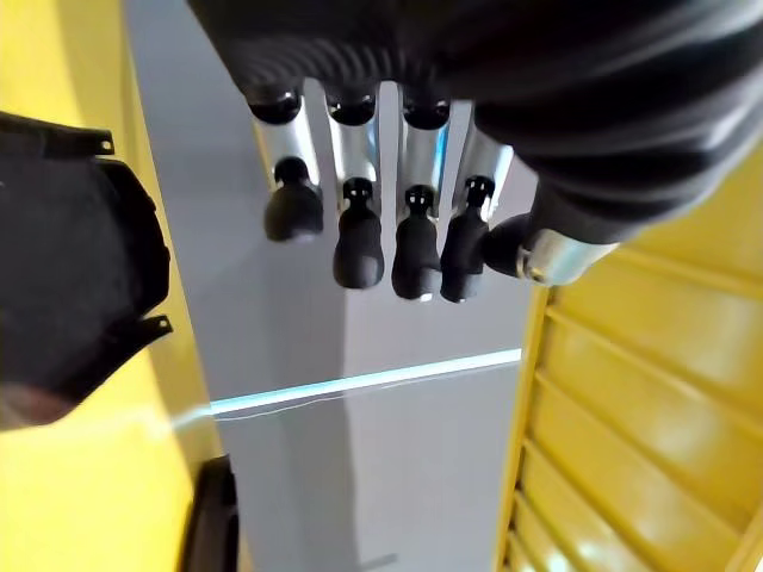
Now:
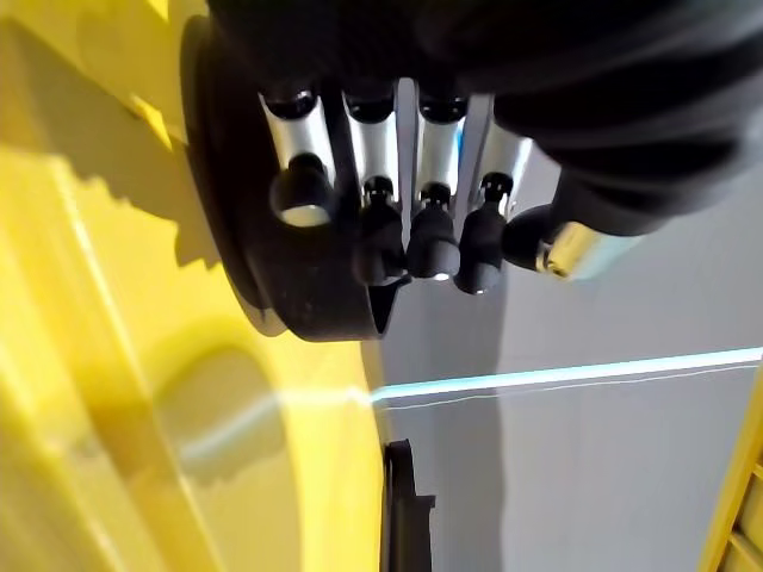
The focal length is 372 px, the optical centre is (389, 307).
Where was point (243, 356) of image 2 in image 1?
out of view
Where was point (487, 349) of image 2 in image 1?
[332, 356]
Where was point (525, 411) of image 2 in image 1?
[367, 409]
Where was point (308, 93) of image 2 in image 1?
on the gripper
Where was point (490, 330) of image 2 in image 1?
[334, 339]
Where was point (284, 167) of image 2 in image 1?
on the gripper
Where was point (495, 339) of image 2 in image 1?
[339, 346]
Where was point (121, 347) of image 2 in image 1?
out of view
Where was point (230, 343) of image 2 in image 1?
out of view
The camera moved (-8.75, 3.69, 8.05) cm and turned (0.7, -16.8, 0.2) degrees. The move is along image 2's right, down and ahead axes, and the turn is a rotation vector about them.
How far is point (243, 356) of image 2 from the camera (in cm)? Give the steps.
In image 1: out of view, so can't triangulate
Estimated depth ≈ 12.7 cm
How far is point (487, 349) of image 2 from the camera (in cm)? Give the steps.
In image 1: (332, 356)
Lens distortion: small
With the camera's turn undone = (332, 356) rotated by (-0.7, 16.8, -0.2) degrees = (442, 361)
Parallax in x = 442 - 487 = -45 px
Pixels from centre = 442 - 389 = 53 px
Depth = (focal length * move right - pixels from centre * move ahead) / parallax = (372 * (-8.75) - 53 * 8.05) / (-45) = (-3255 - 426.65) / (-45) = -3681.65 / (-45) = 81.8 cm
